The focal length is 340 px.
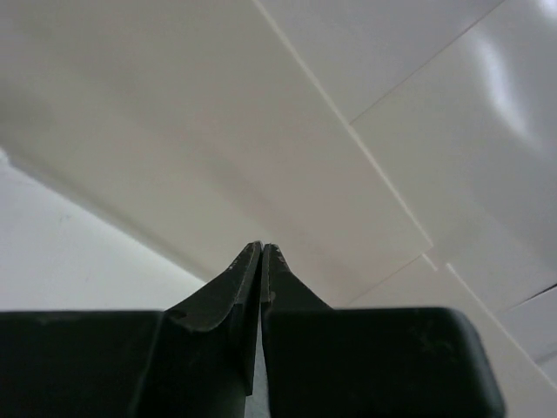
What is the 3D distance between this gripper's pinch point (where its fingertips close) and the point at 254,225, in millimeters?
724

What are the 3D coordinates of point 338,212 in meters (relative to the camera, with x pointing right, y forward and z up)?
(0.174, 0.894, 0.003)

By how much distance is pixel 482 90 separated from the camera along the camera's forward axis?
0.752 meters

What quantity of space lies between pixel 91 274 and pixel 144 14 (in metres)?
0.466

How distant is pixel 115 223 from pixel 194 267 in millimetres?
240

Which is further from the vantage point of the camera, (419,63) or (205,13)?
(419,63)

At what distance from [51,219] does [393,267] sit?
0.913m

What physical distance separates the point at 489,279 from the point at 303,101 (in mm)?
972

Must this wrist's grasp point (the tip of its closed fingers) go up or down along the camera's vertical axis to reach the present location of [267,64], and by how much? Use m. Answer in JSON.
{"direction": "up", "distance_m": 0.302}

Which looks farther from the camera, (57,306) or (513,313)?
(513,313)

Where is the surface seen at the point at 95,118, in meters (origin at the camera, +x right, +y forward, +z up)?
(-0.341, 0.649, 0.183)

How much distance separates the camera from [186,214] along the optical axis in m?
0.816

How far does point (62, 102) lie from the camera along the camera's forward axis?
2.042 ft

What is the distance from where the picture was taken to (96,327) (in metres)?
0.033

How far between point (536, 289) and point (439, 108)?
94.9cm

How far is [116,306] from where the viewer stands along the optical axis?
24.36 inches

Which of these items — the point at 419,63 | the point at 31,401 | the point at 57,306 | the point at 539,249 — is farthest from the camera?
the point at 539,249

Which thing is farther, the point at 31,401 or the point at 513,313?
the point at 513,313

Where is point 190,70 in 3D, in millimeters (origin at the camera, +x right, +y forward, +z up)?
(-152, 628, 268)

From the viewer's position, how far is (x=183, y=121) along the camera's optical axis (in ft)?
2.238

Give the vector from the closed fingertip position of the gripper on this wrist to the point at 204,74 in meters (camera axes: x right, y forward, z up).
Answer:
(-0.122, 0.488, 0.279)

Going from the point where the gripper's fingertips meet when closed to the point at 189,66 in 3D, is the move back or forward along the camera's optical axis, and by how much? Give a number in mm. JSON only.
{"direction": "forward", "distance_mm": 475}

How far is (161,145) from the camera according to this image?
704mm

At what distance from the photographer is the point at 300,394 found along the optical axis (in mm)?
29

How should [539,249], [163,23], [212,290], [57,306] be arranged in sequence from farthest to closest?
[539,249], [163,23], [57,306], [212,290]

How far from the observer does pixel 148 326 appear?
0.033 metres

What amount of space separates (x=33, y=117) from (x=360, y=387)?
30.63 inches
